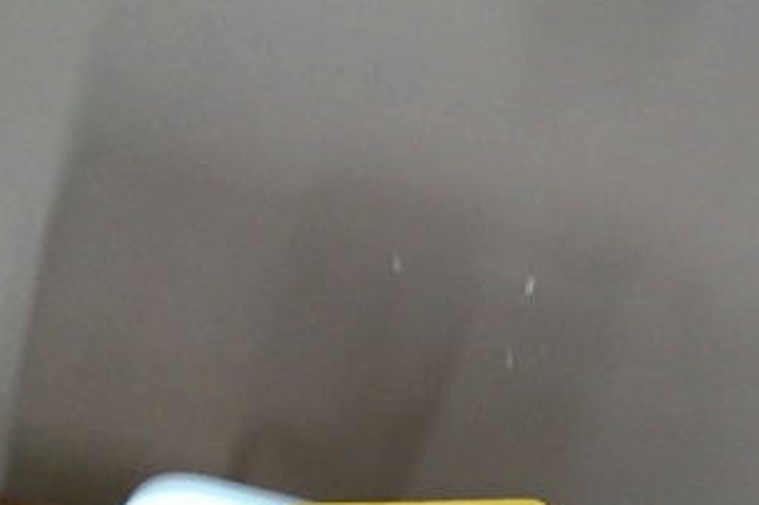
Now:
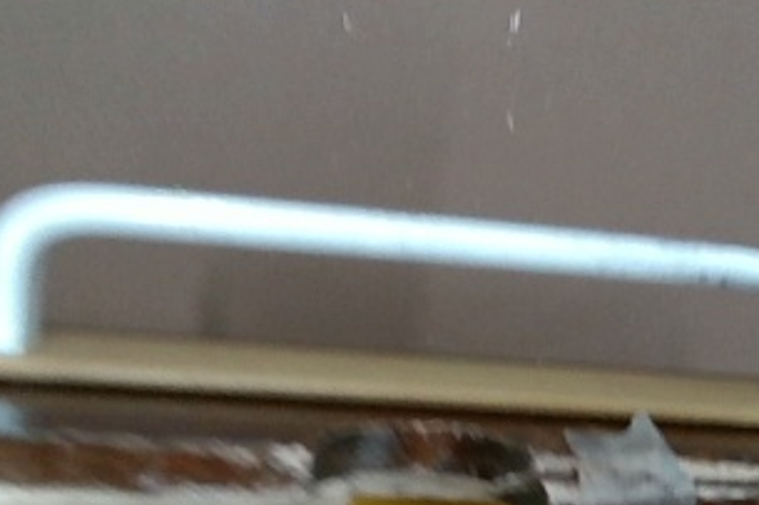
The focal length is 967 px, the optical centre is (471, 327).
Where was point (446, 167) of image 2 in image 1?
[450, 384]
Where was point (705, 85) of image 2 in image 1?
[670, 361]
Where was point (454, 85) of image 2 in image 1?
[470, 325]
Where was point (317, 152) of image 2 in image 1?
[350, 354]
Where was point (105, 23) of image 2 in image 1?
[206, 228]
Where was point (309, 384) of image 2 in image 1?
out of view
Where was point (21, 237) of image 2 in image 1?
out of view
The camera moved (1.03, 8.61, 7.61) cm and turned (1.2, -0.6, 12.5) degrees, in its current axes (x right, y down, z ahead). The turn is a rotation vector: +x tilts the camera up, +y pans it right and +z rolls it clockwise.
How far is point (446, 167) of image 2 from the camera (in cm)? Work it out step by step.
Same point in image 1: (450, 384)
Lens distortion: small
With the camera's turn undone = (450, 384) rotated by (-1.2, 0.6, -12.5) degrees = (475, 406)
Shift in y = 406 − 167 = 239 px
Pixels from centre = 406 − 327 = 79 px
Depth = (focal length × move down − pixels from centre × move ahead) / shift = (967 × 8.61 − 79 × 7.61) / 239 = (8325.87 − 601.19) / 239 = 7724.68 / 239 = 32.3 cm
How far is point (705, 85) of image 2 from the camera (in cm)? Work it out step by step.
Same point in image 1: (670, 361)
Lens distortion: small
With the camera's turn undone = (670, 361) rotated by (-1.2, 0.6, -12.5) degrees = (685, 336)
Shift in y = 336 − 85 = 251 px
Pixels from centre = 336 − 327 = 9 px
Depth = (focal length × move down − pixels from centre × move ahead) / shift = (967 × 8.61 − 9 × 7.61) / 251 = (8325.87 − 68.49) / 251 = 8257.38 / 251 = 32.9 cm
